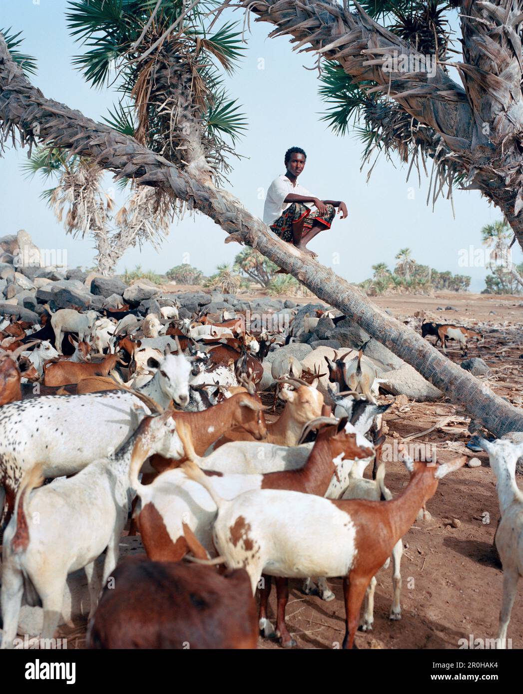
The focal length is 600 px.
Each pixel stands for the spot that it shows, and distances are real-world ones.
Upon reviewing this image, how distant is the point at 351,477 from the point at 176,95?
814 cm

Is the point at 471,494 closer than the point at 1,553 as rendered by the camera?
No

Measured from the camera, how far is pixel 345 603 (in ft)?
11.5

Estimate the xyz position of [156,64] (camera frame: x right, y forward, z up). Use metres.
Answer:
(-1.80, 10.29, 4.84)

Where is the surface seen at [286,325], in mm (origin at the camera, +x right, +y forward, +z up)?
(723, 17406, 629)

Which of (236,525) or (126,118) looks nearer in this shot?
(236,525)

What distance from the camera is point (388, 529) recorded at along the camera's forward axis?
362cm

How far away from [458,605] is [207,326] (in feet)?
29.3

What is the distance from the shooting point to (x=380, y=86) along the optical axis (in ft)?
24.0

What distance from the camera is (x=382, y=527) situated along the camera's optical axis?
3604mm

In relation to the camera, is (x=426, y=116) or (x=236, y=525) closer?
(x=236, y=525)

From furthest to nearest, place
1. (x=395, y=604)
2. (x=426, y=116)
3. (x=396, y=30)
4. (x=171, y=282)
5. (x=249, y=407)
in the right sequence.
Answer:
(x=171, y=282) > (x=396, y=30) > (x=426, y=116) > (x=249, y=407) > (x=395, y=604)

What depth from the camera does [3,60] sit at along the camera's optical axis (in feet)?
31.4

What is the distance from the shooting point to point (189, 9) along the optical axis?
6773 mm

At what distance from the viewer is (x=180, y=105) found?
10.5 meters

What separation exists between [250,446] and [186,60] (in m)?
8.28

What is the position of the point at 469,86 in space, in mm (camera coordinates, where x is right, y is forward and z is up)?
(2406, 6941, 3009)

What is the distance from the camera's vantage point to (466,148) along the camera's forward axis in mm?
7152

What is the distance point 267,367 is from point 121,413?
642 cm

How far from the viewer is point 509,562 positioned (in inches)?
148

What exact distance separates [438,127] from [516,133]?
104 centimetres

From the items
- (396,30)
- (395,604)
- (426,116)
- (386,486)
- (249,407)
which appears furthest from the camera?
(396,30)
